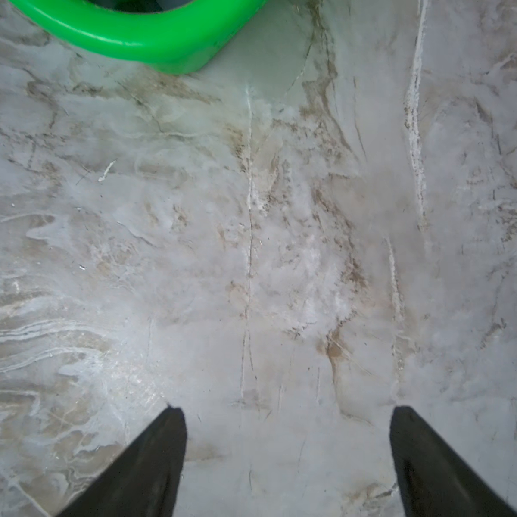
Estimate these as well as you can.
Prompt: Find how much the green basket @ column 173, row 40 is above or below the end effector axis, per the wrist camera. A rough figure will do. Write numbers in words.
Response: up eleven centimetres

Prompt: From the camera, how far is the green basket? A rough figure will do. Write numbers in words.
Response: twelve centimetres

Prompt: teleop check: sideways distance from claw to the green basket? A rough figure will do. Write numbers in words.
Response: left five centimetres

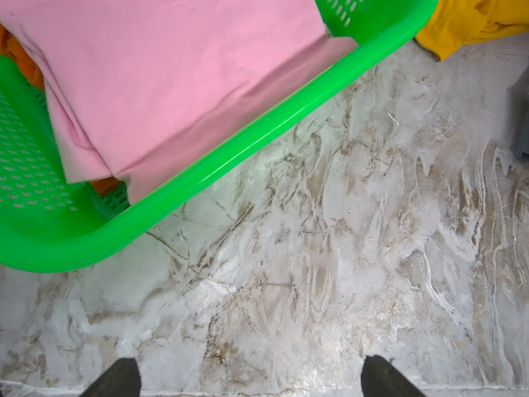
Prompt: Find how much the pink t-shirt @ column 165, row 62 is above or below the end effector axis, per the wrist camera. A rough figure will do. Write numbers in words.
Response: up ten centimetres

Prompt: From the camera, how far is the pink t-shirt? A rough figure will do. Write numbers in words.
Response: twenty-two centimetres

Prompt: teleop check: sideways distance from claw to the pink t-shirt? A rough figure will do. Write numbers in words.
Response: left eight centimetres

